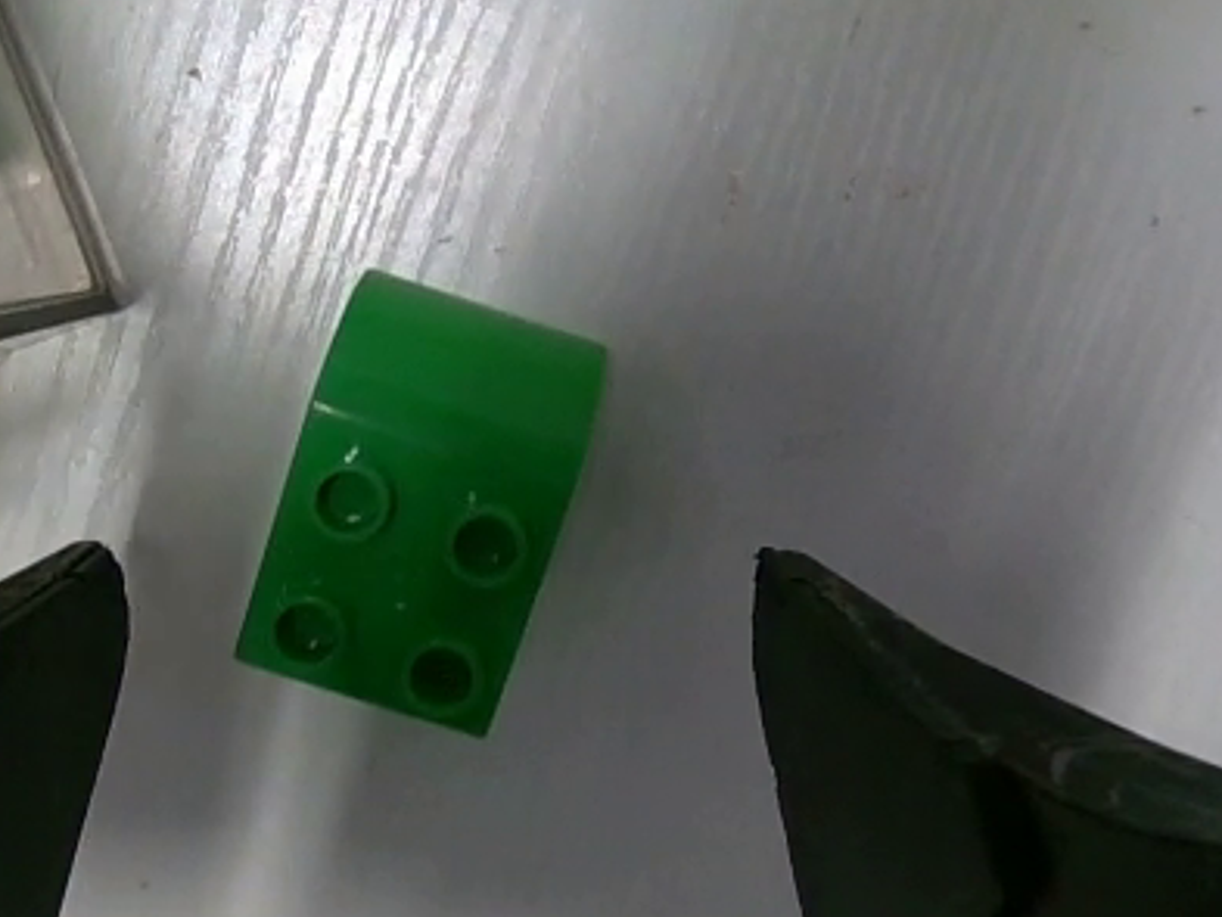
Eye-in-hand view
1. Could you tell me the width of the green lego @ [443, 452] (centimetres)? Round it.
3 cm
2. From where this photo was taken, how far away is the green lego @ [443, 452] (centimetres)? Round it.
14 cm
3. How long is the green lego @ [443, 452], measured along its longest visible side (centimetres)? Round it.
5 cm
